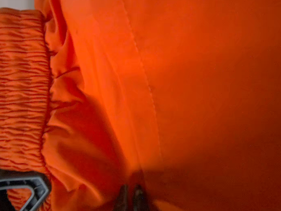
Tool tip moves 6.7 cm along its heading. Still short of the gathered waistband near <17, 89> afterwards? no
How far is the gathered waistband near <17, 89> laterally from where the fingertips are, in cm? 7.6 cm to the left
